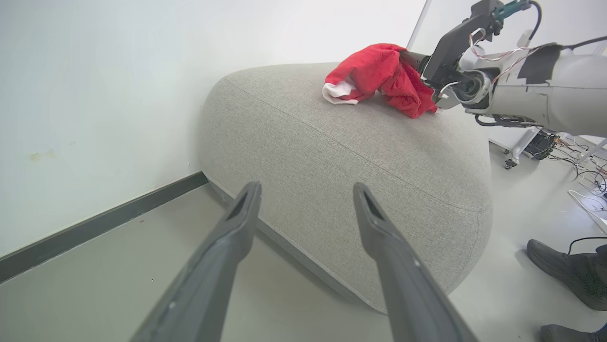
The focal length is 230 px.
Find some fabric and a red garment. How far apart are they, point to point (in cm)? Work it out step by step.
Fabric: at (296, 143), depth ≈ 36.4 cm
Red garment: at (373, 70), depth ≈ 38.4 cm
Offset in the image plane ≈ 18.1 cm
Depth offset = 38.4 − 36.4 = 2.0 cm
Straight-line distance = √(offset in the image plane² + depth offset²) = √(18.1² + 2.0²) = 18.2 cm
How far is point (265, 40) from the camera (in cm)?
55.6
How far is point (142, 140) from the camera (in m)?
0.461
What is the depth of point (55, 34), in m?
0.270
